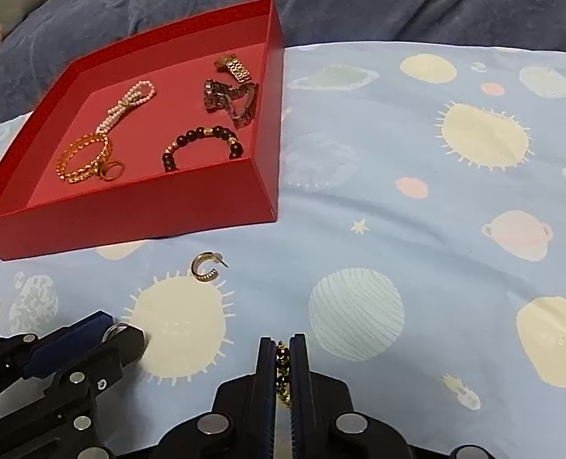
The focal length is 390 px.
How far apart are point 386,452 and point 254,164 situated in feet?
0.479

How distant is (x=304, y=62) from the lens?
0.324m

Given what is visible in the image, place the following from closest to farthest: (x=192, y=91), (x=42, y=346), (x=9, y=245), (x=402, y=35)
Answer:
(x=42, y=346) < (x=9, y=245) < (x=192, y=91) < (x=402, y=35)

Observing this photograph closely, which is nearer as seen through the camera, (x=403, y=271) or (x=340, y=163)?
(x=403, y=271)

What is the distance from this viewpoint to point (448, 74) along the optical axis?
0.923ft

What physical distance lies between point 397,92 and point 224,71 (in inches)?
6.43

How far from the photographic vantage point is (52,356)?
15.7 centimetres

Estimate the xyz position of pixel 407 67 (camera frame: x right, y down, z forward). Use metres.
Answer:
(0.104, -0.136, 0.295)

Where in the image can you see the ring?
[117,331]

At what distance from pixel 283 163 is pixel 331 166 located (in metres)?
0.031

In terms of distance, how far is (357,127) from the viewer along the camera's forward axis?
0.842ft

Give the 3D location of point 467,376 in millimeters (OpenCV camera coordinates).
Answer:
(81, 64, 148)

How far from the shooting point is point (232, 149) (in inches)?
10.25

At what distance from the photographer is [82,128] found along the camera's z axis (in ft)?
1.156

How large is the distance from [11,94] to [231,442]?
3.944 ft

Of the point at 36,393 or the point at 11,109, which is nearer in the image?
the point at 36,393

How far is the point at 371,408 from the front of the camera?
0.151 meters

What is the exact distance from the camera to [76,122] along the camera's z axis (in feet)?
1.204
